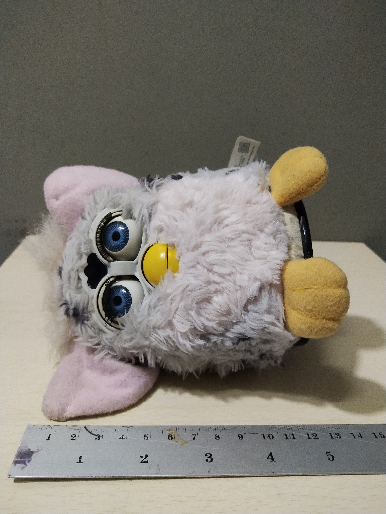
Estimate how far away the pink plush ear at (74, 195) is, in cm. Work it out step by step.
Endpoints: (64, 232), (136, 178)
Real size ~ 4.7 cm
Size in the image = sqrt((136 - 64)**2 + (232 - 178)**2) = 90 px
Focal length ~ 450 px
Distance from the camera = focal length * real size / size in the image = 450 * 4.7 / 90 = 23.5 cm
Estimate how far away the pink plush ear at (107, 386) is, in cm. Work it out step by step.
Endpoints: (60, 361), (149, 389)
Real size ~ 4.4 cm
Size in the image = sqrt((149 - 60)**2 + (389 - 361)**2) = 93 px
Distance from the camera = focal length * real size / size in the image = 450 * 4.4 / 93 = 21.3 cm
